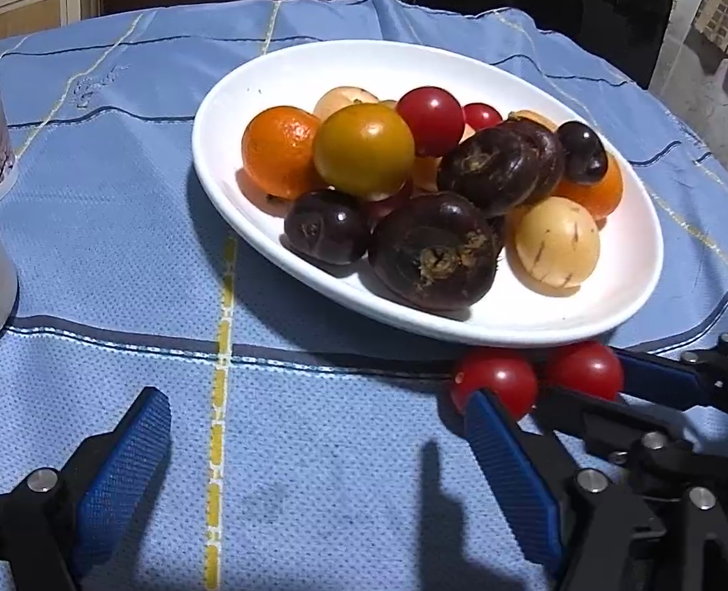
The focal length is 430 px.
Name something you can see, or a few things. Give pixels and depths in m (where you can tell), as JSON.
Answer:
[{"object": "white oval plate", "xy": [589, 310]}, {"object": "blue checked cloth", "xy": [323, 518], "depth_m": 0.122}]

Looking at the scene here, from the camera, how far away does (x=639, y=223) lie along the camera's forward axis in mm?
205

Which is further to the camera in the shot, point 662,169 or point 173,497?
point 662,169

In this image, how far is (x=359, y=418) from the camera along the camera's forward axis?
0.474 ft

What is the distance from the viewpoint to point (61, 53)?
0.999ft

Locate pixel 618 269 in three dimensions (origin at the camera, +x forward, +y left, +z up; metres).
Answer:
(0.192, -0.130, 0.012)

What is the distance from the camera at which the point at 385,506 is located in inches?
5.00

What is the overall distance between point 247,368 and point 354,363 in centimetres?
3.8

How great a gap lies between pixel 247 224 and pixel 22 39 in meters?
0.507

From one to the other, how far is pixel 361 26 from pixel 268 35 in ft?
0.348

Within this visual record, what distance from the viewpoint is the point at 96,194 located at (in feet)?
0.613

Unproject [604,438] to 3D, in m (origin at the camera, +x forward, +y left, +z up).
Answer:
(0.118, -0.078, -0.046)

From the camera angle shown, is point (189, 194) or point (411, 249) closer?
point (411, 249)

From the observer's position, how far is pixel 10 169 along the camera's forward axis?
0.578 ft

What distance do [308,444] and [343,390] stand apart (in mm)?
24

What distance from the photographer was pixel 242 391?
0.467 feet

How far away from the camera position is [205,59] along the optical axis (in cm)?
30.4

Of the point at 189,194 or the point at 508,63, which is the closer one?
the point at 189,194
